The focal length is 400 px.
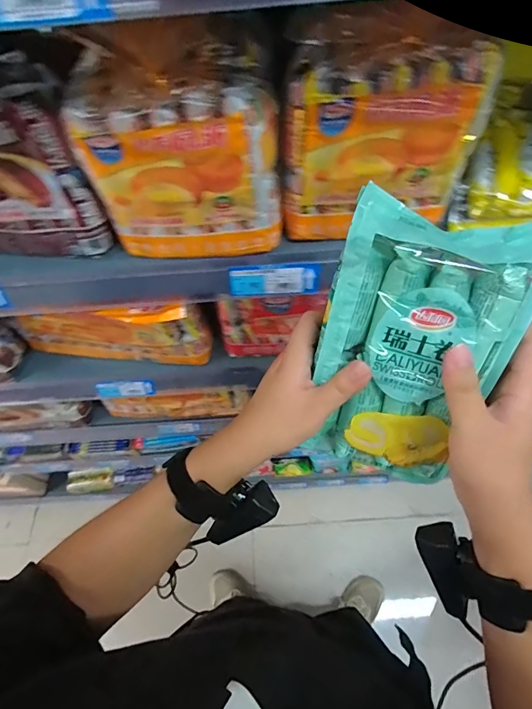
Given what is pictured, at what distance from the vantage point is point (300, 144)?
35.0cm

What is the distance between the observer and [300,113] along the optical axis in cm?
32.7

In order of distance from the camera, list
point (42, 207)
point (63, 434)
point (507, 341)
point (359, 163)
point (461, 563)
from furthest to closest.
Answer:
point (63, 434) → point (42, 207) → point (359, 163) → point (461, 563) → point (507, 341)

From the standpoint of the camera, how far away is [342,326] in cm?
30.4

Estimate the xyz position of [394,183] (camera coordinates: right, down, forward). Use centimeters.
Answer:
(12.3, -16.3, 38.0)

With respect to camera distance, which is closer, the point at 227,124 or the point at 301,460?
the point at 227,124

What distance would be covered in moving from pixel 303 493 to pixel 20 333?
1.12 metres

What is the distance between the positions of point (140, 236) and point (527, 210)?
414 millimetres

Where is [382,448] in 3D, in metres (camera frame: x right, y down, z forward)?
(0.099, 0.080, 0.339)

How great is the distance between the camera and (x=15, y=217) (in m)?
0.41

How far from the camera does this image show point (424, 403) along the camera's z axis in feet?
1.08

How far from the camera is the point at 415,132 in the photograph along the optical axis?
340 millimetres

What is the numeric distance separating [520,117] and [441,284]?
0.31 m

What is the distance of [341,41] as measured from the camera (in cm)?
30.3

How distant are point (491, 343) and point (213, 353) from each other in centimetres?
49.6

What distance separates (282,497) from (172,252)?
1.22m

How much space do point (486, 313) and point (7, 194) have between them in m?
0.44

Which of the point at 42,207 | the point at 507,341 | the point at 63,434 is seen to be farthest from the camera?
the point at 63,434

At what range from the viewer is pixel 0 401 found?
0.76m

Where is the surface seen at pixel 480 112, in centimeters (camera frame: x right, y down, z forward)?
(18.2, -20.6, 33.9)

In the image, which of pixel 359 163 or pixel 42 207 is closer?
pixel 359 163

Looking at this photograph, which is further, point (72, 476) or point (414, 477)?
point (72, 476)

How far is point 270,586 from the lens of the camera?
1.39 m
